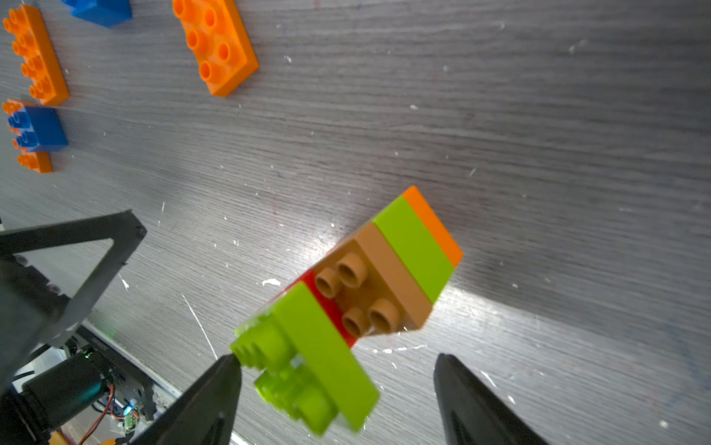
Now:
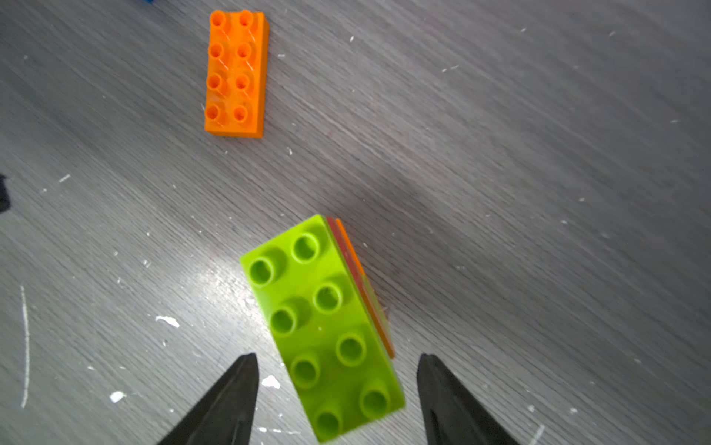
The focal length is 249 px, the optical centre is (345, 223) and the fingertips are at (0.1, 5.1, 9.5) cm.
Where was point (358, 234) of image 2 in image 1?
[400, 98]
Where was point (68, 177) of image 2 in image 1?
[164, 204]
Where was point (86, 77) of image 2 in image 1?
[134, 119]
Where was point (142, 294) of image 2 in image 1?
[245, 268]
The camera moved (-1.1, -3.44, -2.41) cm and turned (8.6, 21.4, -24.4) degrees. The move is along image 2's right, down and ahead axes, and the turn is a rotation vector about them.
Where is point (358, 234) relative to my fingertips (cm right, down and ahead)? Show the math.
Match in image 1: (400, 98)
Lens distortion: small, but non-square pixels can throw off triangulation
Depth ≈ 14.4 cm
Right of the camera = (x − centre x) × depth / focal length = (358 − 345) × 14.4 / 249 = 0.8 cm
Down from the camera = (y − centre y) × depth / focal length = (234 − 223) × 14.4 / 249 = 0.6 cm
Offset = (right, down, depth) − fingertips = (0.8, 0.6, 14.4) − (0.1, 5.1, 9.5) = (0.7, -4.5, 4.9) cm
Would closing now pinch that exact spot? no
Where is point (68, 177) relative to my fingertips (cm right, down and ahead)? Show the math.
Match in image 1: (164, 204)
Lens distortion: small
With the camera's turn undone = (164, 204) rotated by (-8.6, -21.4, 24.4) degrees = (3, 111)
Disparity in y = 111 − 177 = -66 px
Pixels from centre = 111 − 223 = -112 px
Depth = (focal length × move down − pixels from centre × move ahead) / disparity = (249 × (-3.44) − (-112) × (-2.41)) / (-66) = (-856.56 − 269.92) / (-66) = -1126.48 / (-66) = 17.1 cm
Right of the camera ≈ -19.1 cm
Down from the camera ≈ -2.9 cm
Offset = (right, down, depth) − fingertips = (-19.1, -2.9, 17.1) − (0.1, 5.1, 9.5) = (-19.2, -8.0, 7.6) cm
Would closing now pinch that exact spot? no
